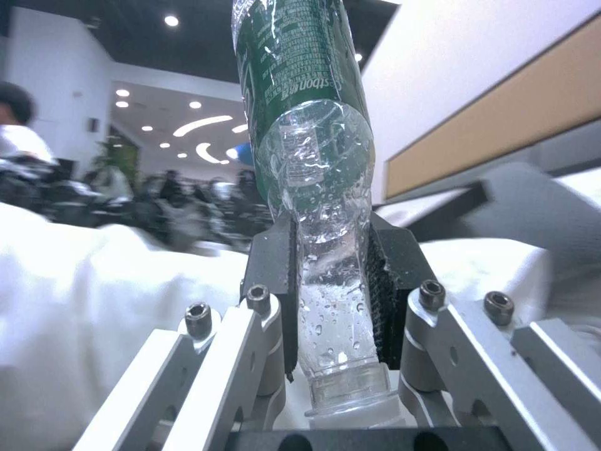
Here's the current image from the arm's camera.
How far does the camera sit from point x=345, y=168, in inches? 4.2 in
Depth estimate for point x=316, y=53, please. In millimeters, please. 111 mm
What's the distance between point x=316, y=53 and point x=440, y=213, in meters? 0.436 m
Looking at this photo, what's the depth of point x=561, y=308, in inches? 20.5 in
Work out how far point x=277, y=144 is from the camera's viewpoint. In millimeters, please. 111 mm
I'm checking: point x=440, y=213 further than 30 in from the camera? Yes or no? no
